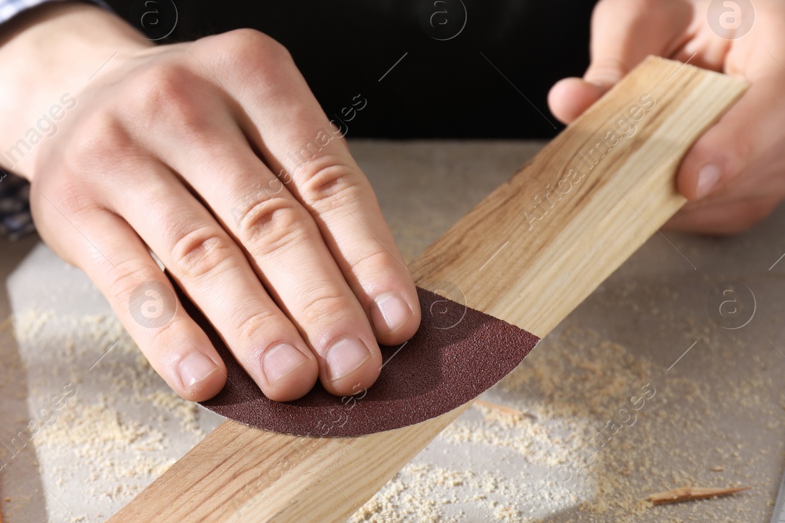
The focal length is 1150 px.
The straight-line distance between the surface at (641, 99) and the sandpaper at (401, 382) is 19.0 cm.
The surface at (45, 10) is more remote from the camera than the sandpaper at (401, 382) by 13.6 cm.
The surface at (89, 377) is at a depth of 45.4 cm.
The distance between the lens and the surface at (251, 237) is 40.4 cm.
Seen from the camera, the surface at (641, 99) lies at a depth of 49.4 cm.
